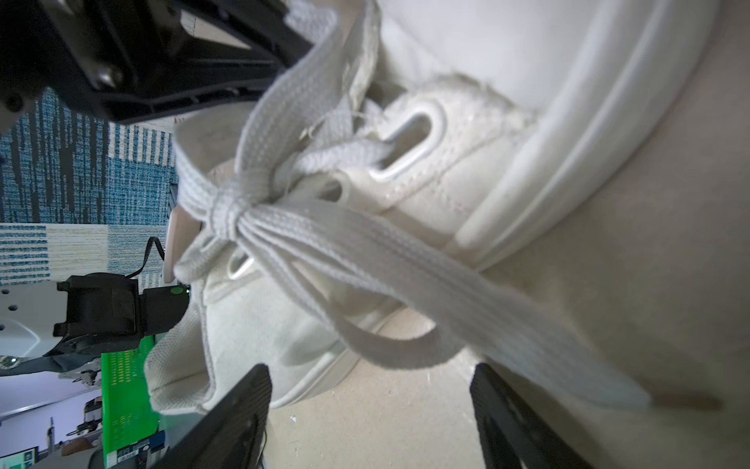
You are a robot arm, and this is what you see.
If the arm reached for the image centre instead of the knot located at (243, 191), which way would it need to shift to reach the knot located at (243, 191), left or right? left
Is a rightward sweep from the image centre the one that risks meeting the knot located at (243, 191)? no
